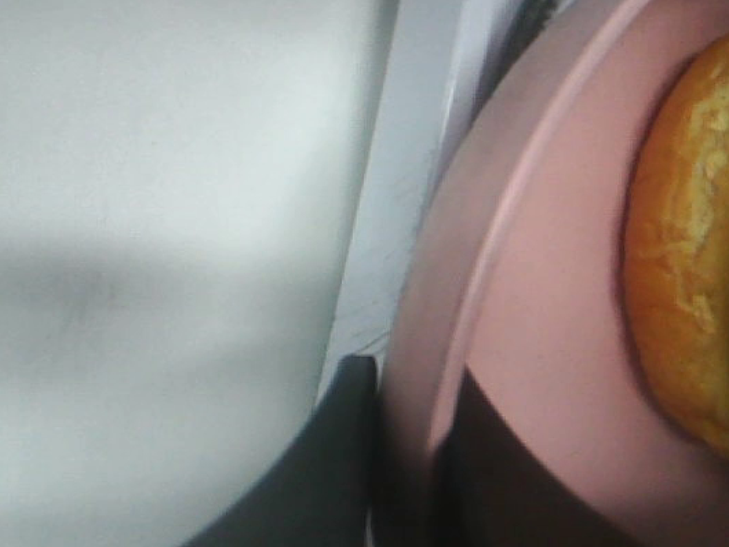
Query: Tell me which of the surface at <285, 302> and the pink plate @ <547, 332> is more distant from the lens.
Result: surface at <285, 302>
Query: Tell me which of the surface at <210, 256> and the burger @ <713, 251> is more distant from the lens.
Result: surface at <210, 256>
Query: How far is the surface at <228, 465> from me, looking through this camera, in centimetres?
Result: 17.8
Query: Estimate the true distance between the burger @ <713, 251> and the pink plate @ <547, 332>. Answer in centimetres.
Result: 3.6
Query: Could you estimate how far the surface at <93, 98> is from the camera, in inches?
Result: 5.8
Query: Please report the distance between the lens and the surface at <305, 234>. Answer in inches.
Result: 7.0
